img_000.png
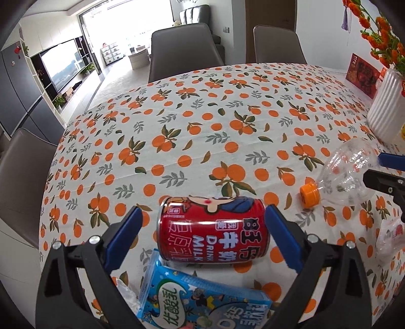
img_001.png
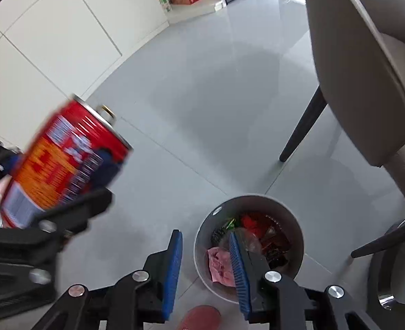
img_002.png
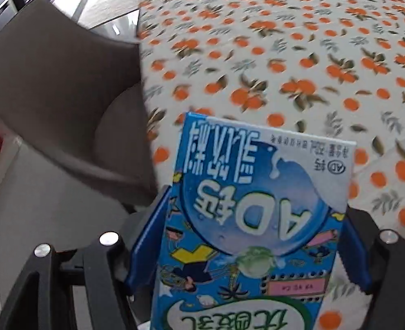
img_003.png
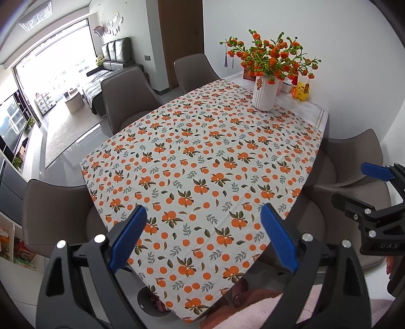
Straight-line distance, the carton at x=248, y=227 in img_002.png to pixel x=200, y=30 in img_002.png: 0.404 metres.
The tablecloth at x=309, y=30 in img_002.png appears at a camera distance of 0.343 metres.
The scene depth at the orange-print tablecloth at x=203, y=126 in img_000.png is 0.264 metres.
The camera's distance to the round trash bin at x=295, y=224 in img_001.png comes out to 0.394 metres.
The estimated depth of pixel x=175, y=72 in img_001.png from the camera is 1.046 metres.
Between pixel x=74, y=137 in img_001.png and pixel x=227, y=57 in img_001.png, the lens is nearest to pixel x=74, y=137 in img_001.png.
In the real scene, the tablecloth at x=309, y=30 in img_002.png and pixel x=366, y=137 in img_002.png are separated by 0.220 metres, point to point.
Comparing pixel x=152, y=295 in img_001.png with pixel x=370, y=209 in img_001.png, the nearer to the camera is pixel x=152, y=295 in img_001.png.
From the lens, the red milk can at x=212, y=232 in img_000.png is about 0.109 metres away.
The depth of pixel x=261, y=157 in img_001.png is 0.744 metres.
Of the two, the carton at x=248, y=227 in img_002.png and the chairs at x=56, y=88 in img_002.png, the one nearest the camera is the carton.
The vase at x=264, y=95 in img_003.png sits 0.660 metres from the camera.
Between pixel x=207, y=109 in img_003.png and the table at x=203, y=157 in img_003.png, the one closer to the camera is the table at x=203, y=157 in img_003.png.
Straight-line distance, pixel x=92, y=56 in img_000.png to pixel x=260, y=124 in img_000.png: 5.255 metres.
